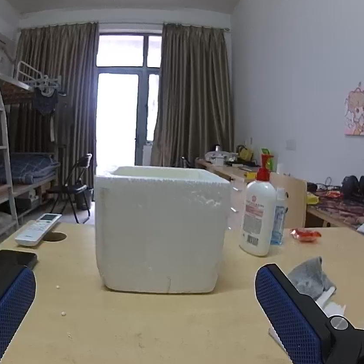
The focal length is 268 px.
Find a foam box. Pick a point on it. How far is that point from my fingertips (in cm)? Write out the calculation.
Where the fingertips would meet: at (143, 258), depth ~ 13.1 cm
Foam box: at (163, 229), depth ~ 33.4 cm
Ahead = object depth - fingertip depth = 33.4 - 13.1 = 20.3 cm
Right of the fingertips ~ 2.4 cm
Down from the fingertips ~ 1.6 cm
Total distance = sqrt(ahead**2 + right**2 + down**2) = sqrt(20.3**2 + 2.4**2 + 1.6**2) = 20.5 cm
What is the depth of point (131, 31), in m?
3.529
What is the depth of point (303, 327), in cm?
6.5
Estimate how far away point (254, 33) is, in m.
2.650
